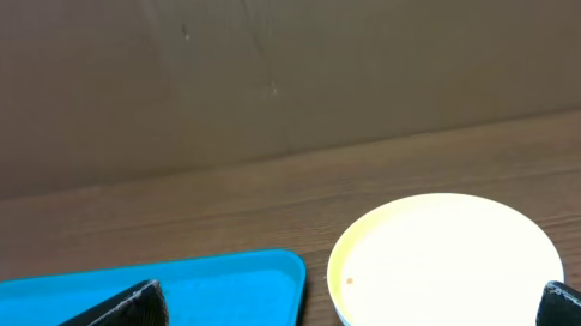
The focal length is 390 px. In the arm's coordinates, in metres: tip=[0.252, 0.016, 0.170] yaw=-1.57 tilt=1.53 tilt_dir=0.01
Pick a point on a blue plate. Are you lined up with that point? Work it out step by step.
Blue plate: pixel (231, 293)
Spot straight below the gripper: below the picture
Gap right in the picture ~ -0.156 m
Gap up in the picture ~ 0.205 m
Picture right, in the arm's axes = (cos(yaw), sin(yaw)) = (cos(-1.57), sin(-1.57)) = (0.001, -1.000)
Picture up, in the arm's axes = (-sin(yaw), cos(yaw)) = (1.000, 0.001)
Move = gap right * picture right + gap up * picture up = -0.156 * (0.001, -1.000) + 0.205 * (1.000, 0.001) = (0.205, 0.156) m
Goal = tip + move = (0.252, 0.016) + (0.205, 0.156) = (0.457, 0.172) m
Length of the move = sqrt(0.205**2 + 0.156**2) = 0.258 m
Lined up (within 0.02 m)? 0.258 >= 0.02, so no
